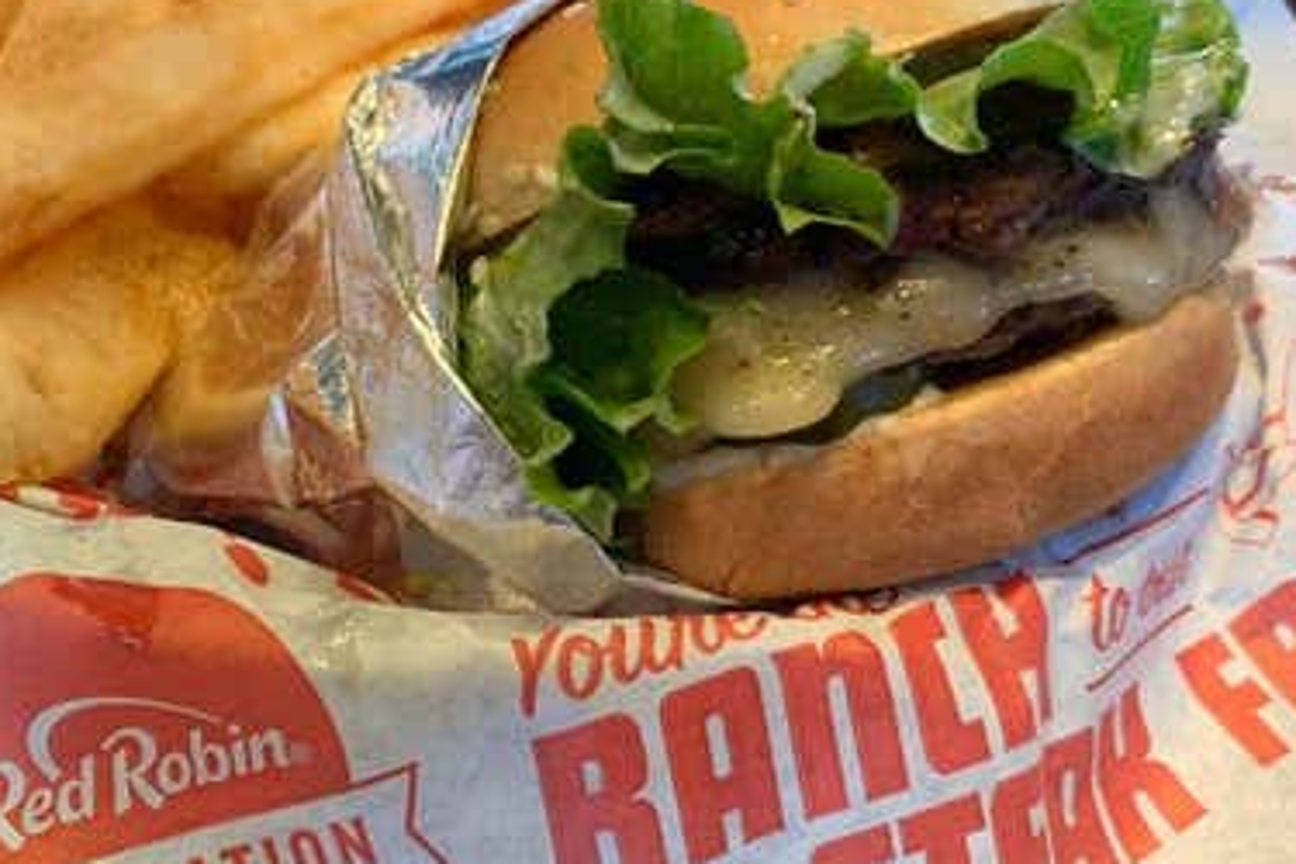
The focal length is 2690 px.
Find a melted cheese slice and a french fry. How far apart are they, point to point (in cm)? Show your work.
Melted cheese slice: pixel (927, 316), depth ≈ 34.8 cm
French fry: pixel (146, 101), depth ≈ 37.7 cm
Offset in the image plane ≈ 10.9 cm
Depth offset = 37.7 - 34.8 = 2.9 cm
Distance = √(offset in the image plane² + depth offset²) = √(10.9² + 2.9²) = 11.3 cm
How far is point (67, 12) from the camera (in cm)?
40.2
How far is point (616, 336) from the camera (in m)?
0.344
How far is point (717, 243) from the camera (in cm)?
34.8
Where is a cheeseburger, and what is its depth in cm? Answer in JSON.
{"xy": [848, 250], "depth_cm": 34.9}
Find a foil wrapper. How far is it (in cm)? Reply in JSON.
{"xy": [392, 357], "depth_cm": 35.0}
